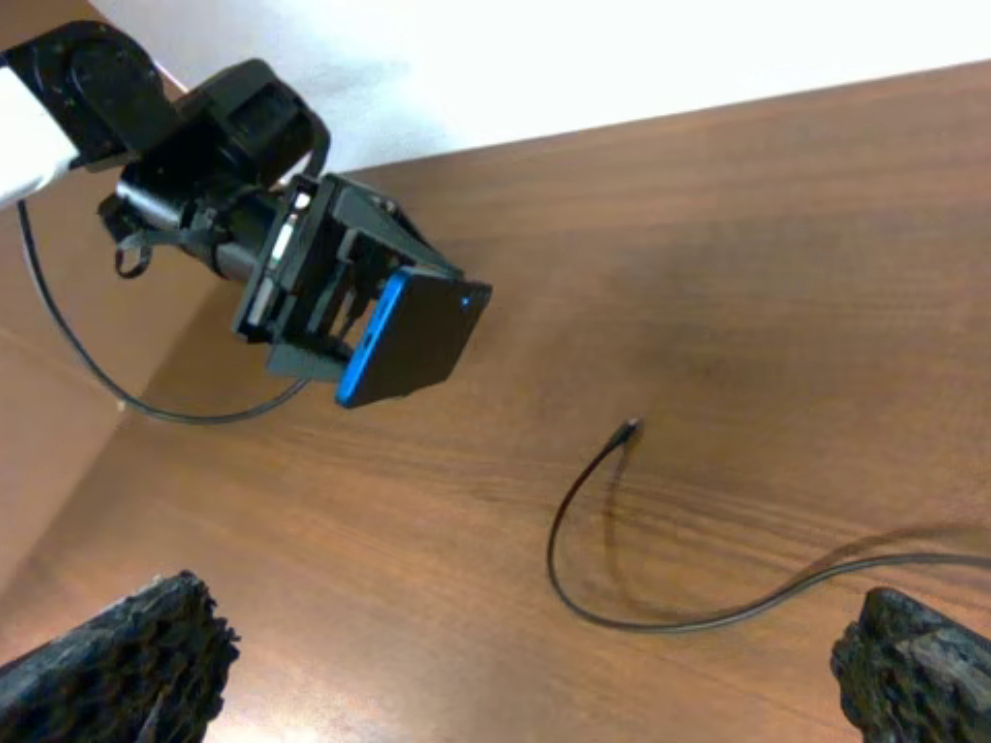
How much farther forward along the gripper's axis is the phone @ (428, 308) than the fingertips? around 26.5 centimeters
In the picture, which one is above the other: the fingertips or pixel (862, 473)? pixel (862, 473)
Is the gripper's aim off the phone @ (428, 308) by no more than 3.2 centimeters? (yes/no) no
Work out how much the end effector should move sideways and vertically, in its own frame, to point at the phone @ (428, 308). left 6.1 centimeters; down 4.7 centimeters
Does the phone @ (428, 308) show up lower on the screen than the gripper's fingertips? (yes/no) no
